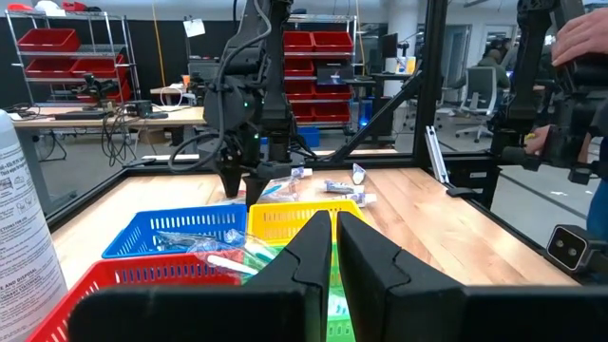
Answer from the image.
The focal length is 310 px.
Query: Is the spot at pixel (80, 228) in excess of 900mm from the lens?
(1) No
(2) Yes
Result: 1
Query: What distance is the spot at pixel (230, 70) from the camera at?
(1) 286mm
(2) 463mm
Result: 2
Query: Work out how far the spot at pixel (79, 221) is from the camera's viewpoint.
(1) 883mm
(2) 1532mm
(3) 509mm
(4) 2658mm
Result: 3
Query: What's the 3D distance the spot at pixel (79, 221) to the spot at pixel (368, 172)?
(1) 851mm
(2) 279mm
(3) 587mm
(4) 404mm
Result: 3
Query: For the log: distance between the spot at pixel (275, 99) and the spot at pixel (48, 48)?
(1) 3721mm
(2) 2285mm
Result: 1
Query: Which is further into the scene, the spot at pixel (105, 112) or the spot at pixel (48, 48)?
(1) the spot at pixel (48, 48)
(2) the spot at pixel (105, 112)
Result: 1
